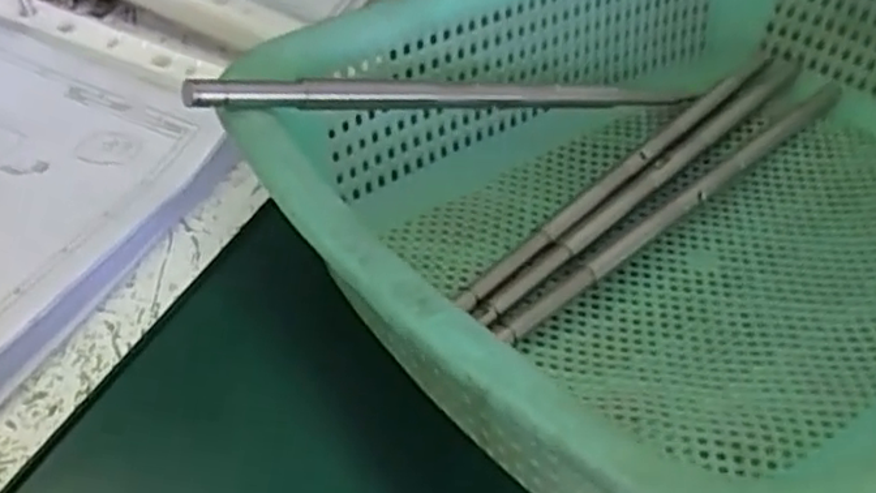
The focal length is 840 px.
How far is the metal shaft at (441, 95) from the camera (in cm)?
29.7
